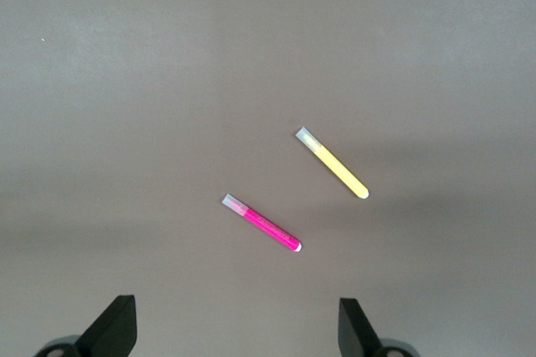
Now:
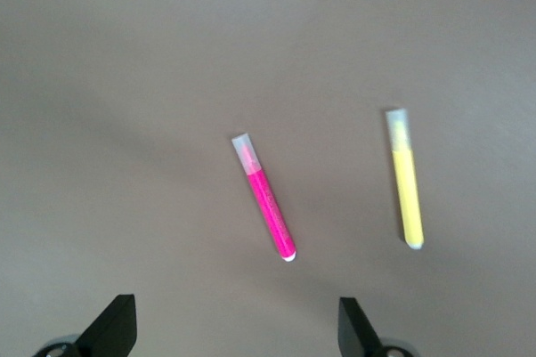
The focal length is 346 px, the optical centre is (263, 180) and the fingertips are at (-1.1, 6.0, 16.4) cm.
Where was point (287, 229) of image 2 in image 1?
[286, 232]
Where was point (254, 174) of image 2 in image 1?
[246, 213]
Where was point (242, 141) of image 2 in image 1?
[228, 199]
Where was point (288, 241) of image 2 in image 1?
[291, 239]
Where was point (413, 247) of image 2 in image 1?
[365, 196]
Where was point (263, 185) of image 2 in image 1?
[255, 216]
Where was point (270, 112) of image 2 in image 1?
[232, 174]
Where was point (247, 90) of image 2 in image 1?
[212, 170]
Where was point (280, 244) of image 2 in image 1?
[287, 244]
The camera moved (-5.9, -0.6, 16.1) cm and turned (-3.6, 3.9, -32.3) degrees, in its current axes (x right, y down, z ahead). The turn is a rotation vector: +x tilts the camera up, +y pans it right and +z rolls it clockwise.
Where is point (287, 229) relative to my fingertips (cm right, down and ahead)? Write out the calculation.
Match in image 1: (286, 232)
Lens distortion: small
Without the rotation = (286, 232) rotated by (3.6, -3.9, 32.3) degrees = (238, 209)
Parallax in x = 238 - 287 = -49 px
Pixels from centre = 238 - 263 = -25 px
Depth = (focal length * move right - pixels from centre * move ahead) / parallax = (346 * (-5.9) - (-25) * 16.1) / (-49) = (-2041.4 - (-402.5)) / (-49) = -1638.9 / (-49) = 33.4 cm
Right of the camera = (x - centre x) * depth / focal length = (287 - 263) * 33.4 / 346 = 2.3 cm
Down from the camera = (y - centre y) * depth / focal length = (229 - 180) * 33.4 / 346 = 4.7 cm
From the fingertips = (right, down, depth) - fingertips = (2.3, 4.7, 33.4) - (-1.1, 6.0, 16.4) = (3.4, -1.3, 17.0) cm
If I closed now, would that point be between the fingertips? no
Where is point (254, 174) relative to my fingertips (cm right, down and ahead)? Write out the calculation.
Match in image 1: (246, 213)
Lens distortion: small
Without the rotation = (246, 213) rotated by (3.6, -3.9, 32.3) degrees = (214, 172)
Parallax in x = 214 - 254 = -40 px
Pixels from centre = 214 - 263 = -49 px
Depth = (focal length * move right - pixels from centre * move ahead) / parallax = (346 * (-5.9) - (-49) * 16.1) / (-40) = (-2041.4 - (-788.9)) / (-40) = -1252.5 / (-40) = 31.3 cm
Right of the camera = (x - centre x) * depth / focal length = (254 - 263) * 31.3 / 346 = -0.8 cm
Down from the camera = (y - centre y) * depth / focal length = (174 - 180) * 31.3 / 346 = -0.5 cm
From the fingertips = (right, down, depth) - fingertips = (-0.8, -0.5, 31.3) - (-1.1, 6.0, 16.4) = (0.3, -6.5, 14.9) cm
If I closed now, would that point be between the fingertips? no
